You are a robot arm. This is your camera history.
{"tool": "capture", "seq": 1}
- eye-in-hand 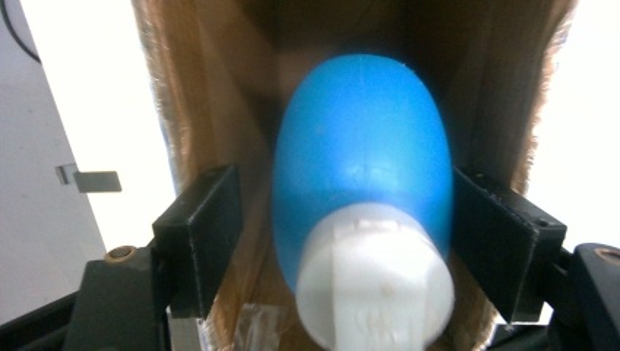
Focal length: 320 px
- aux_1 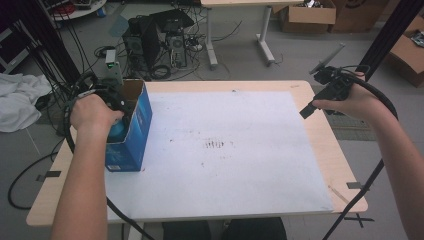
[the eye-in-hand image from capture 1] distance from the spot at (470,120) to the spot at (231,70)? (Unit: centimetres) approximately 9.3 centimeters
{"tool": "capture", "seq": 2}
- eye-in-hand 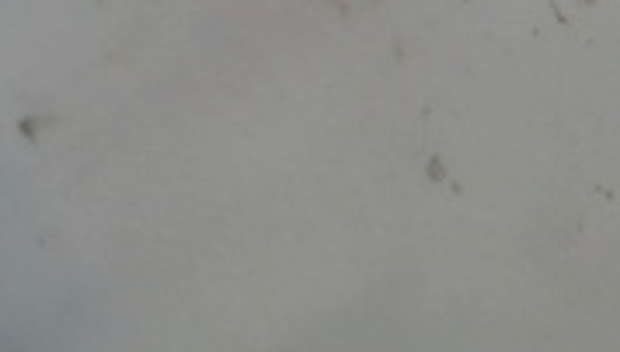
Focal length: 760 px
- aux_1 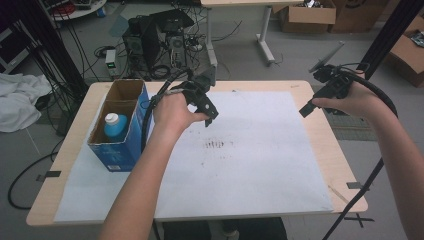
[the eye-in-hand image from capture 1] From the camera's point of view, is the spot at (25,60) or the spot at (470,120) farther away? the spot at (25,60)
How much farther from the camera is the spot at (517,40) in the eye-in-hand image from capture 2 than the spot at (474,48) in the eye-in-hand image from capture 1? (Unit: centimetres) 14.8 centimeters
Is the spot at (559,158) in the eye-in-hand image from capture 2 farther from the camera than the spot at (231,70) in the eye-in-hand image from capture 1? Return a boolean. true
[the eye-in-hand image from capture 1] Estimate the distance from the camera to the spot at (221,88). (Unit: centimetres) approximately 12.1 centimeters
